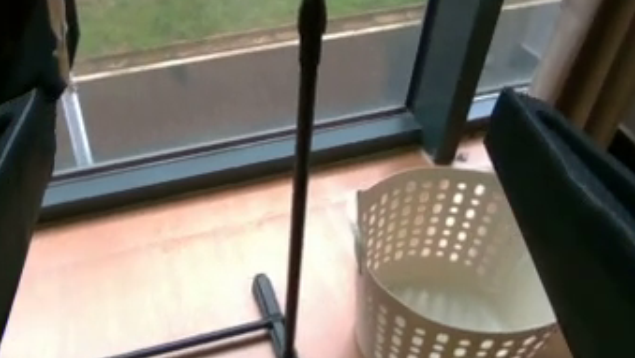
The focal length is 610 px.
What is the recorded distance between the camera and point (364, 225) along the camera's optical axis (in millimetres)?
1122

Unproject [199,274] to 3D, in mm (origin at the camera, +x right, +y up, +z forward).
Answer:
(-241, -192, 1229)

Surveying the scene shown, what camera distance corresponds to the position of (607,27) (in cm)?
128.3

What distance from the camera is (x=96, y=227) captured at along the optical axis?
1.245m

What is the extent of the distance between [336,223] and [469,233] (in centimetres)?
27.9

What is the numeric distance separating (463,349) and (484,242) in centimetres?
31.2

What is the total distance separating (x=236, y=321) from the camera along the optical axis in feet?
3.908

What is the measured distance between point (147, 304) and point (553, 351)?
80.3 cm

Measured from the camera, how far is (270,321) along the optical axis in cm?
117.5

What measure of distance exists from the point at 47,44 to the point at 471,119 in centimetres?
123.9

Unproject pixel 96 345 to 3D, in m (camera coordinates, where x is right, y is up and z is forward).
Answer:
(-0.410, -0.309, 1.105)

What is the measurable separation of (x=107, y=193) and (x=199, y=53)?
14.09 inches

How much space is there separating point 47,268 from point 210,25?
0.582 metres

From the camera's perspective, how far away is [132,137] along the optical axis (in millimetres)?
1295

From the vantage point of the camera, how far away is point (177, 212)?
1304 millimetres

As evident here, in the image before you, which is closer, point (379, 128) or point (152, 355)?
point (152, 355)

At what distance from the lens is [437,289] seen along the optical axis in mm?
1288

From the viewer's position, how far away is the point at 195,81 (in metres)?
1.248

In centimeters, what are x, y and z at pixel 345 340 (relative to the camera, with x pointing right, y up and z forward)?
(4.8, -30.8, 121.7)
